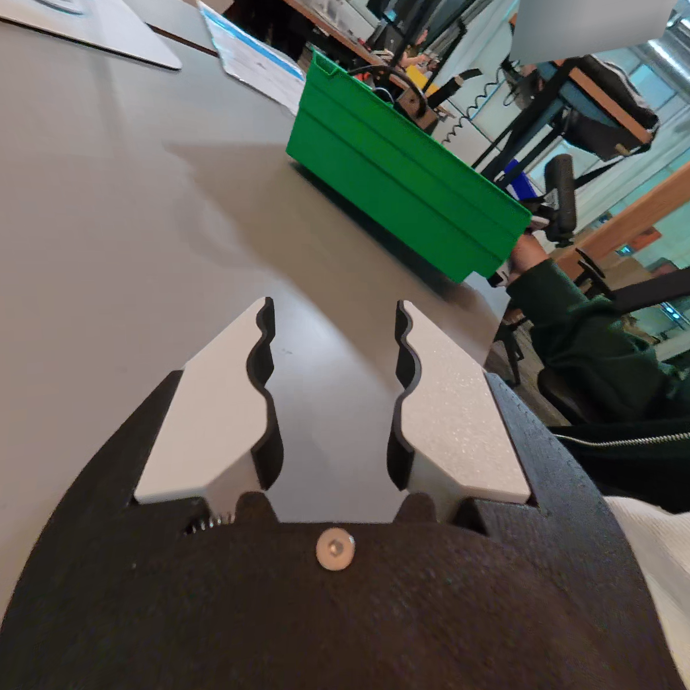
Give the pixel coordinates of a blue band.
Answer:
(255, 45)

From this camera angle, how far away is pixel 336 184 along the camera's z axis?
0.369 meters

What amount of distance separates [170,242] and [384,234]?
0.976 ft

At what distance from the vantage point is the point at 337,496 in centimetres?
18.3

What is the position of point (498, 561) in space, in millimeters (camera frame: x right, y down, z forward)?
(23, 33, 51)

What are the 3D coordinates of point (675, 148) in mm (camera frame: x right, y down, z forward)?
(4560, -2735, 4383)

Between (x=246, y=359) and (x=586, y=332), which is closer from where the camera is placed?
(x=246, y=359)

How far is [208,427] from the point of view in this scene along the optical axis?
75mm

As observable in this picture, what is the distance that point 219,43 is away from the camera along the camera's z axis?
1.594 ft

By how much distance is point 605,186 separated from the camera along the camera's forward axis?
4.898m

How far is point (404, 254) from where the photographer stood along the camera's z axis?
44.1 cm

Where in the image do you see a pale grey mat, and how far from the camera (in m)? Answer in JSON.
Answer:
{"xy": [95, 27], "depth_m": 0.302}

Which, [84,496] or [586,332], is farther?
[586,332]

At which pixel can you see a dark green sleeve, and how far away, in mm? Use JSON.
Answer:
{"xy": [579, 345], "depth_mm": 446}

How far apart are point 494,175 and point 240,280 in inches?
69.09

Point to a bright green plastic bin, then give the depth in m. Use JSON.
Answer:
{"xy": [393, 180], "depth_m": 0.340}

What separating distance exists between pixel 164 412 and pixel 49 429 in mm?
88

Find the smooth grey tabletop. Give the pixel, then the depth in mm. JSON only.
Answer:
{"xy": [104, 196], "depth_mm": 202}

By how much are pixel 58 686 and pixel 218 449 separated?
36 mm

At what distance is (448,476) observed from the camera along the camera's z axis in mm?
66

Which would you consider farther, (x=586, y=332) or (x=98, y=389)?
(x=586, y=332)

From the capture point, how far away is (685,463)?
0.311 metres
